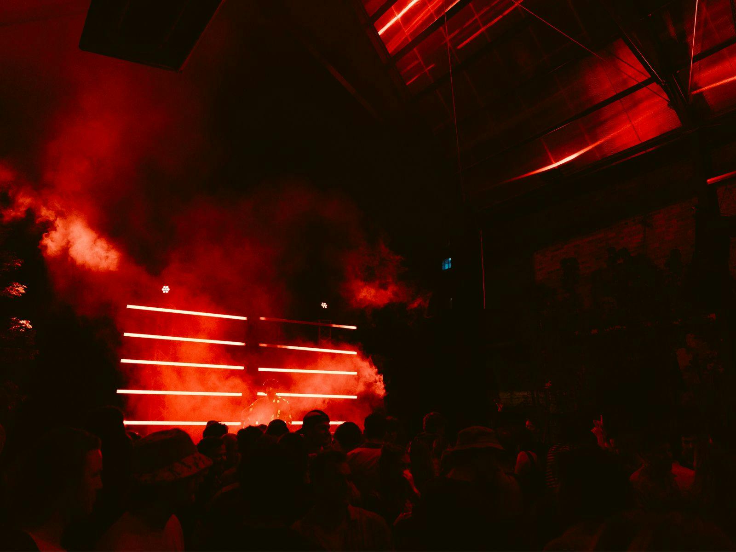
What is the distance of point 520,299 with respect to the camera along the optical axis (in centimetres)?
1184

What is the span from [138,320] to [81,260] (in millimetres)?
1939

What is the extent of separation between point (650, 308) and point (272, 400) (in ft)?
26.7

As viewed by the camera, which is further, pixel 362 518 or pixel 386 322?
pixel 386 322

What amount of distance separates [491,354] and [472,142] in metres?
5.71

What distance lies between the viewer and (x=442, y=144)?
41.5ft

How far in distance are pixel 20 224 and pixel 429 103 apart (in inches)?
402

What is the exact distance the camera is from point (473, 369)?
11.9 m

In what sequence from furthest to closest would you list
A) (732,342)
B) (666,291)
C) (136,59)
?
(666,291), (732,342), (136,59)

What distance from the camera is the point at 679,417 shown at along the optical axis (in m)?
6.41

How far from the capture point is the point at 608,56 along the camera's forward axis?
9.67 meters

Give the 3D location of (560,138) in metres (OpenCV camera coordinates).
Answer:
(4.69, -3.36, 10.93)

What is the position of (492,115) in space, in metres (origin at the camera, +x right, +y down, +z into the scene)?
(3.20, -4.12, 11.53)

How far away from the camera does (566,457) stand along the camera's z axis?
206cm

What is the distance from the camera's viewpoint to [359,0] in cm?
1089

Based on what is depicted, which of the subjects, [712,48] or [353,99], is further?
[353,99]

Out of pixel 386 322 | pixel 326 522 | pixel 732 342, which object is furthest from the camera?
pixel 386 322

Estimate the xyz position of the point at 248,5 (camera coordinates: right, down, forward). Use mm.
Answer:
(-2482, -5620, 9328)

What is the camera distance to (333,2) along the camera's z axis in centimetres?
1066

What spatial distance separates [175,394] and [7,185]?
541cm

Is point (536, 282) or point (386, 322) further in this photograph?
point (386, 322)

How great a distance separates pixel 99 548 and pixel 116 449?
2.65 ft

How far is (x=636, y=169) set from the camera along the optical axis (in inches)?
402
